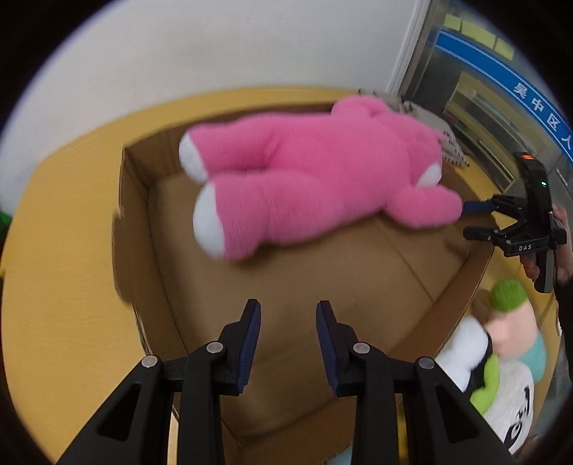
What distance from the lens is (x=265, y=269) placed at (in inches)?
8.57

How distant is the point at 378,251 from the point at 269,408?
0.673ft

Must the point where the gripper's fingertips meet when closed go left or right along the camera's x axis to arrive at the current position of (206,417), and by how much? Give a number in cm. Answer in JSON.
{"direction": "left", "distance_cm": 2.2}

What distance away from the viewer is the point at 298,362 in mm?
173

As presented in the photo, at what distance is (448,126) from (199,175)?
77.2 centimetres

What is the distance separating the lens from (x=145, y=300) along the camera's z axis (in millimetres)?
136

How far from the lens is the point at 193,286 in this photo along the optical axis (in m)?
0.198

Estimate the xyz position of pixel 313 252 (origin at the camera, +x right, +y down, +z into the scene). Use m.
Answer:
(0.028, 0.006, 0.236)

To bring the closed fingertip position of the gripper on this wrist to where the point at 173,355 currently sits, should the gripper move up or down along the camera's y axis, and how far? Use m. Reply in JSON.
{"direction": "down", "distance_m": 0.046}

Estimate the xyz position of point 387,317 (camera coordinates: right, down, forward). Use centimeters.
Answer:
(10.5, 7.4, 20.5)

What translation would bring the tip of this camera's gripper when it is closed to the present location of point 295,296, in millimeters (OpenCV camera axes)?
(8, 13, 77)

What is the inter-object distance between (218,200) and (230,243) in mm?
35

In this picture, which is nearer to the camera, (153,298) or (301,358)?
(153,298)

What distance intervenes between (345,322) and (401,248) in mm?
129

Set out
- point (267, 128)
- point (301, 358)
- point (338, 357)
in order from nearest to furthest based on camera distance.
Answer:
point (338, 357) < point (301, 358) < point (267, 128)

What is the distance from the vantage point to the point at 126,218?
0.161 m

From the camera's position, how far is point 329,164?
201mm

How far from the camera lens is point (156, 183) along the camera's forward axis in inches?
10.23

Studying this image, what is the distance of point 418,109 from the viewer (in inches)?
19.53

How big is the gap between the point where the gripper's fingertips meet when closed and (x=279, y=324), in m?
0.070

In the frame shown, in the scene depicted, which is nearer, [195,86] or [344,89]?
[195,86]

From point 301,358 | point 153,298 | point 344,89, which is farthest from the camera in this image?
point 344,89

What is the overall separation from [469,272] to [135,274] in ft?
1.209

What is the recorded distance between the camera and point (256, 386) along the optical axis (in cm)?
15.7

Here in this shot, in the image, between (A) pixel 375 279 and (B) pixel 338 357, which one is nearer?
(B) pixel 338 357

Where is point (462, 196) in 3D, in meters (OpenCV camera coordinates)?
(0.282, -0.082, 0.264)

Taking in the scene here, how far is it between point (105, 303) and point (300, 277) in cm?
21.7
